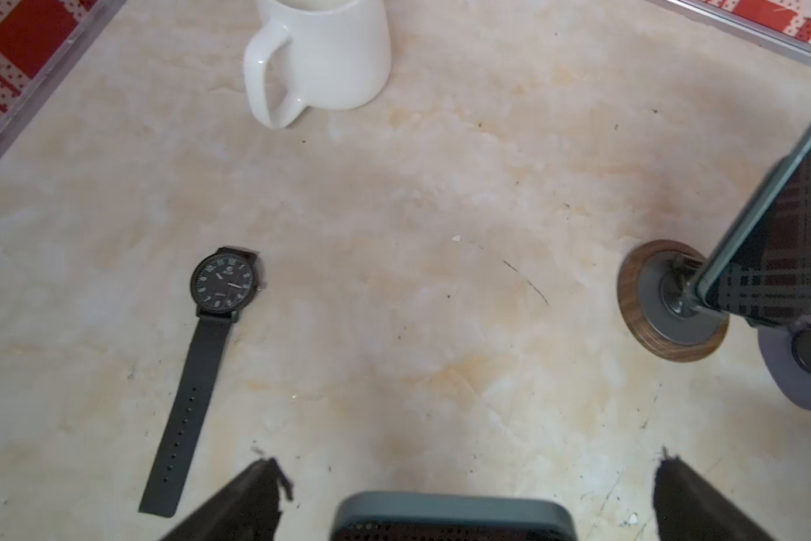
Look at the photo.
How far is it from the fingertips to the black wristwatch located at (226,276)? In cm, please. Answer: 24.0 cm
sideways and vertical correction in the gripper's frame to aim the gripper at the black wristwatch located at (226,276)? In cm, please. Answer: 16.1 cm left and 4.3 cm down
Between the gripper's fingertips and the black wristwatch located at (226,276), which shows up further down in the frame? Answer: the gripper's fingertips
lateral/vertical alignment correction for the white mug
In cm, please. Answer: 9.2 cm left and 9.0 cm up
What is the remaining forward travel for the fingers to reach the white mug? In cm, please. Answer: 23.1 cm
